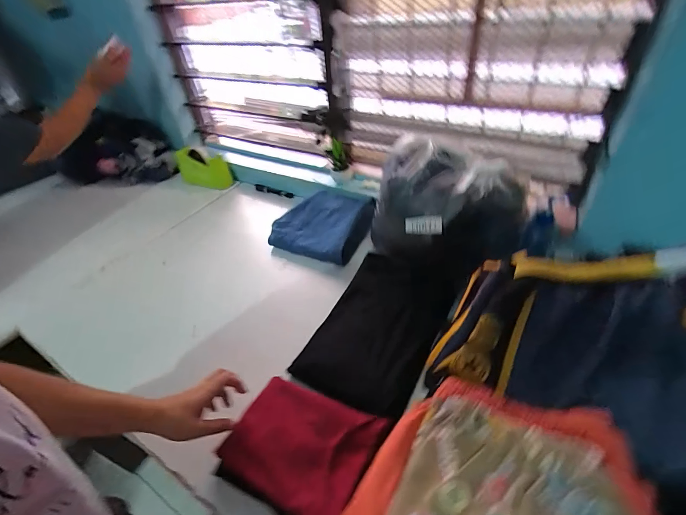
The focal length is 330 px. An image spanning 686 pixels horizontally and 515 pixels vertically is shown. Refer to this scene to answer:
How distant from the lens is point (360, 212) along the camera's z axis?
2.666ft

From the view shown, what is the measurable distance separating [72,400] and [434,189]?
601 mm

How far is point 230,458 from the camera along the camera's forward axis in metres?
0.456

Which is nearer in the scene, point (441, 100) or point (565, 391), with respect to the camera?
point (565, 391)

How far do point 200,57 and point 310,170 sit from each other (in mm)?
449

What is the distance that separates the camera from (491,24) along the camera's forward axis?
26.19 inches

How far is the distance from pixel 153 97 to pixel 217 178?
330 mm

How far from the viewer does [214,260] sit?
856 millimetres

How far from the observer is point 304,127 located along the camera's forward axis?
109.1 centimetres

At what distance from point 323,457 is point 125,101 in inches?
48.68

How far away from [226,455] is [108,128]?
1178 mm

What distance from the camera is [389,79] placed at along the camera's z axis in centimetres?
77.7

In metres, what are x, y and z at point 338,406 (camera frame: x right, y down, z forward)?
(-0.006, 0.219, 0.483)

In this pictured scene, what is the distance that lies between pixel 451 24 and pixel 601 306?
2.245 feet

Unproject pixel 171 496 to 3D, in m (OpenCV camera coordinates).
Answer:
(-0.539, 0.754, 1.037)

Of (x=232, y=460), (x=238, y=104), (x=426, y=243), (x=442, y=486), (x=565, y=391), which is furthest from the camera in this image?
(x=238, y=104)

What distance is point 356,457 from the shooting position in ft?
1.398

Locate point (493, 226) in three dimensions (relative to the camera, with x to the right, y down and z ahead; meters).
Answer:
(0.273, -0.056, 0.595)

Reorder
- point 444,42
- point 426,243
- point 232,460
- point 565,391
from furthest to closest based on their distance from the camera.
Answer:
point 444,42
point 426,243
point 232,460
point 565,391

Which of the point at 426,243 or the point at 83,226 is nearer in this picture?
the point at 426,243

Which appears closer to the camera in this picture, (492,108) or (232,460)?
(232,460)

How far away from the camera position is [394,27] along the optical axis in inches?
28.29

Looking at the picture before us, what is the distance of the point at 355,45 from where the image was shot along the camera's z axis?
2.495 feet
